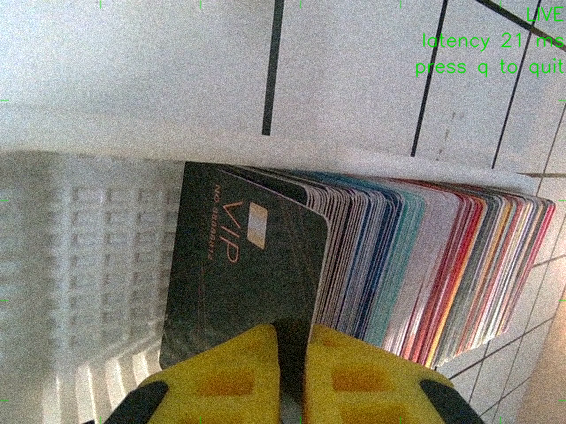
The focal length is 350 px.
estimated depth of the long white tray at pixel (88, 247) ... 0.115 meters
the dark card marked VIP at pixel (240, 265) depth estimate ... 0.098 meters
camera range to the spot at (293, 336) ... 0.083 meters
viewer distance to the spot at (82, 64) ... 0.100 meters
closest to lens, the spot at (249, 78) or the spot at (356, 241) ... the spot at (356, 241)
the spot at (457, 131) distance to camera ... 0.217 meters
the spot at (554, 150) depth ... 0.314 meters
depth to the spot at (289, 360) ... 0.085 meters
